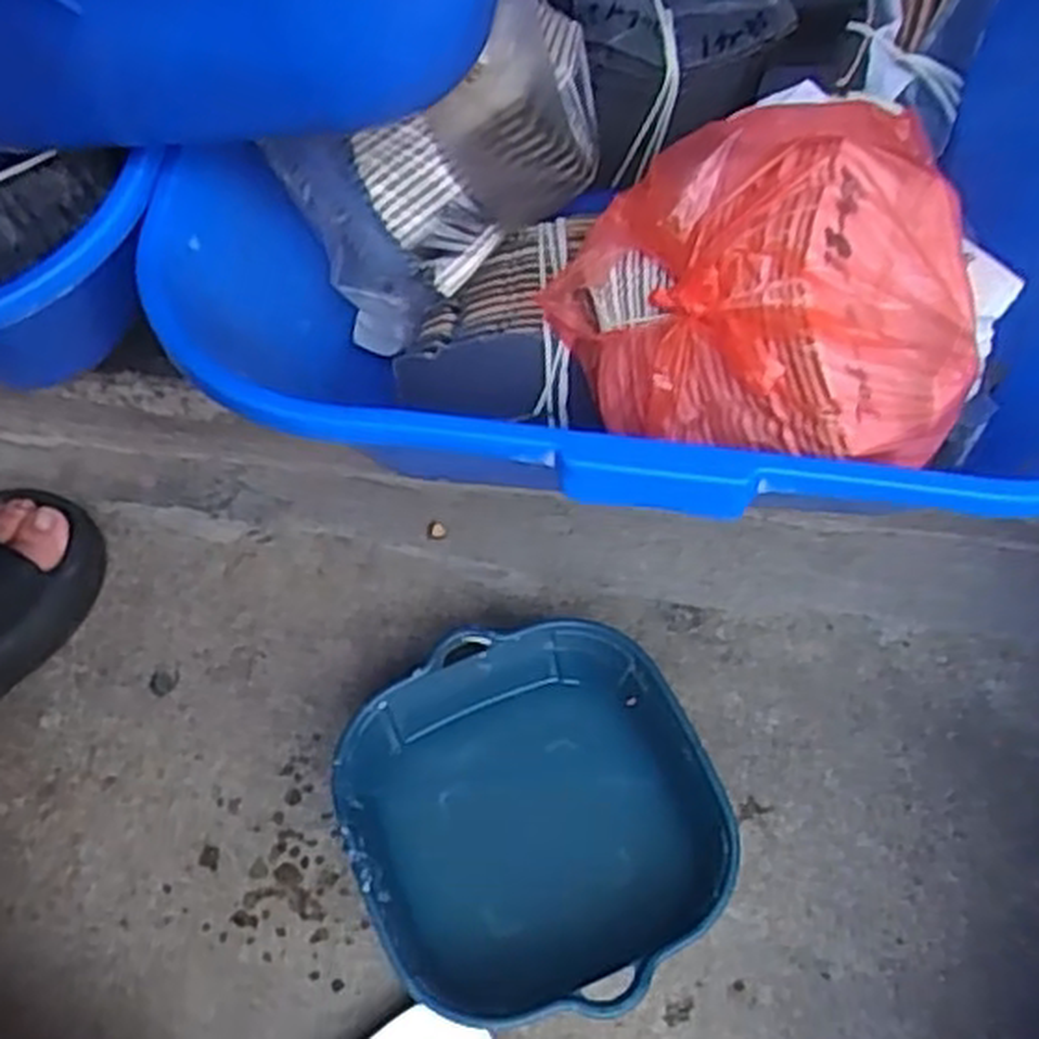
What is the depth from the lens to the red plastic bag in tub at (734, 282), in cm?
50.2
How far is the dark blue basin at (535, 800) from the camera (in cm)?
57.8
